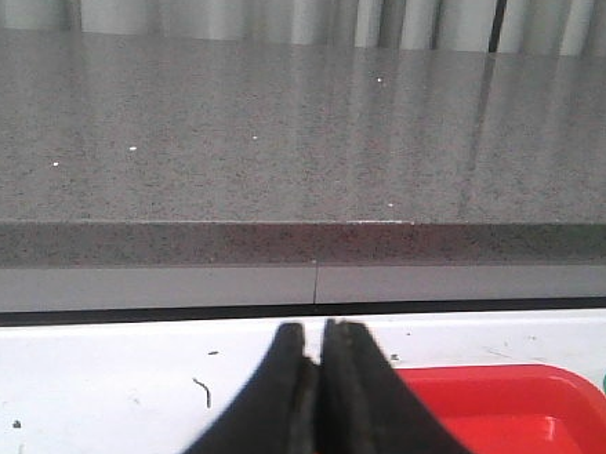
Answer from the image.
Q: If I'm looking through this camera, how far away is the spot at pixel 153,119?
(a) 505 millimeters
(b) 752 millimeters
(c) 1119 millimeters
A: b
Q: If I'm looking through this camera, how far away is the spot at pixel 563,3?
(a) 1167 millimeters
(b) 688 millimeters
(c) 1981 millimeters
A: a
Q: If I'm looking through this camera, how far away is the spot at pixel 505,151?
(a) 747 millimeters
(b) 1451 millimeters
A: a
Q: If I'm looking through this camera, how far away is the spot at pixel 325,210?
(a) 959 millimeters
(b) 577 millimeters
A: b
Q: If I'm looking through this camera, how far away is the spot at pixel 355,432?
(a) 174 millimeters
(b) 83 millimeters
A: b
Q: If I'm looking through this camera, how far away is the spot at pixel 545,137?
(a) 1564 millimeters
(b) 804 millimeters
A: b
